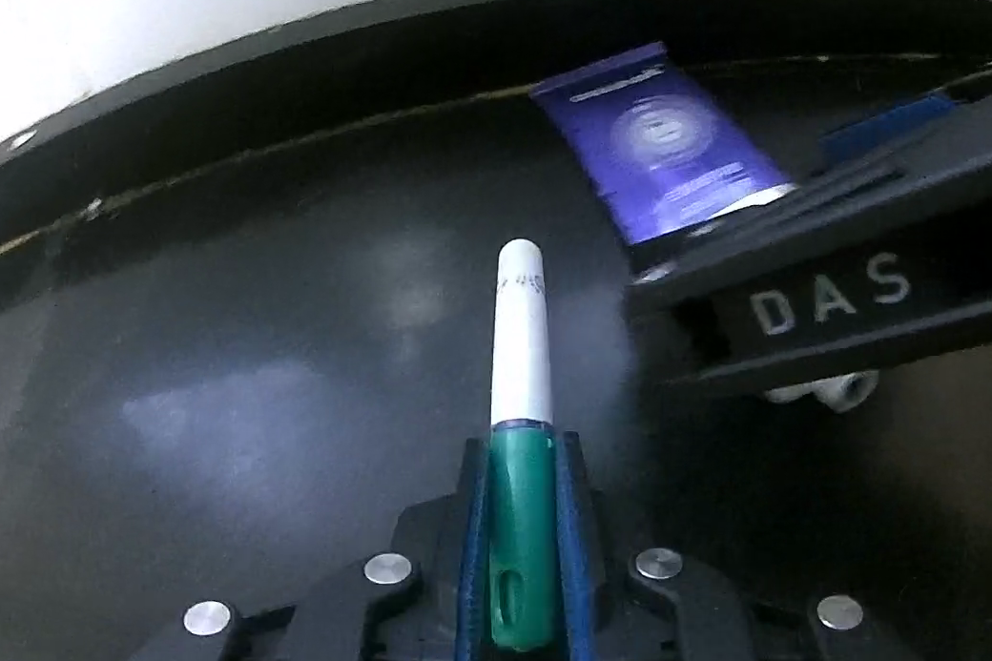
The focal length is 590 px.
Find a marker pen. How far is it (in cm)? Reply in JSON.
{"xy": [525, 564], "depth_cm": 9.6}
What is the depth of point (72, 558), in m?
0.117
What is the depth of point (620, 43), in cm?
20.5
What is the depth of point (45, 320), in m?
0.161
